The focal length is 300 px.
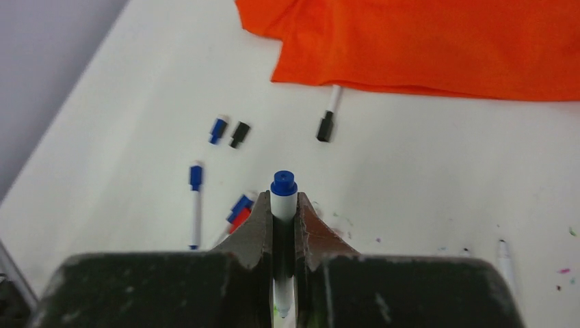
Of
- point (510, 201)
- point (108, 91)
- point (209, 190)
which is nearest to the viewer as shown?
point (510, 201)

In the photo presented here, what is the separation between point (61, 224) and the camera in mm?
477

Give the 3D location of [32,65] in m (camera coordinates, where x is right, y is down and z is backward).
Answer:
(-0.501, -0.194, -0.573)

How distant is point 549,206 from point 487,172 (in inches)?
1.85

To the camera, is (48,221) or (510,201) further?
(48,221)

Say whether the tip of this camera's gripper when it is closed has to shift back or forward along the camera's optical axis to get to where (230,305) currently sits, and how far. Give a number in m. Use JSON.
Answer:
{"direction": "back", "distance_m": 0.116}

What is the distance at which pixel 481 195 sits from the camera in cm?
24.5

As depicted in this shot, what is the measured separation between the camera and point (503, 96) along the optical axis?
0.259m

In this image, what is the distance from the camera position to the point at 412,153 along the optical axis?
281mm

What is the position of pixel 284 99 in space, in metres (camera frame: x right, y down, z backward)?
(-0.004, -0.082, -0.367)

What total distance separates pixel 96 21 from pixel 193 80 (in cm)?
36.9

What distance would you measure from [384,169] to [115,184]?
0.395 metres

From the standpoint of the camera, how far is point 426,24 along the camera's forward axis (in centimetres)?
29.6

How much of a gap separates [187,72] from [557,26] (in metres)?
0.447

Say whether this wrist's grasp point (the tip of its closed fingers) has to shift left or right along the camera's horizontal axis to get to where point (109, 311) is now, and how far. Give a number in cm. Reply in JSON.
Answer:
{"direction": "left", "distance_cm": 1.7}

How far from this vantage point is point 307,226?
0.320 ft

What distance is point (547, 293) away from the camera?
0.209m

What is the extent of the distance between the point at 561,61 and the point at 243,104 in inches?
12.72

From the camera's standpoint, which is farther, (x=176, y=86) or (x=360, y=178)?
(x=176, y=86)

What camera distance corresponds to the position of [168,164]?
1.368 ft

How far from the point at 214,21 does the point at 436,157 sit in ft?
1.333

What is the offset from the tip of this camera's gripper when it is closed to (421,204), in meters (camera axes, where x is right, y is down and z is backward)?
(0.120, 0.019, -0.113)

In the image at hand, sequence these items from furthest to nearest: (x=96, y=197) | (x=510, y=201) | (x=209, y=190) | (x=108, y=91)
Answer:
(x=108, y=91) > (x=96, y=197) > (x=209, y=190) > (x=510, y=201)

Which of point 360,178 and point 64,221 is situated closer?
point 360,178

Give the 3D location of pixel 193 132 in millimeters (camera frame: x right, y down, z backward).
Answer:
(-133, -45, -417)

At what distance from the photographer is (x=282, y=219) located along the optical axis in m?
0.107

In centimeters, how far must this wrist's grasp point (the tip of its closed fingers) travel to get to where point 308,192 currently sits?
16.5
